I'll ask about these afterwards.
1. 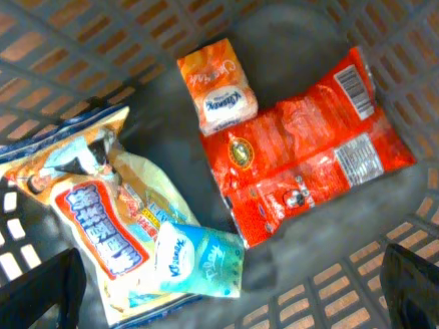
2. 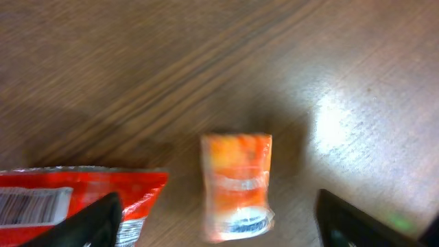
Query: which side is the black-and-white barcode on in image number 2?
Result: left
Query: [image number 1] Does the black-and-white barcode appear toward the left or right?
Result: right
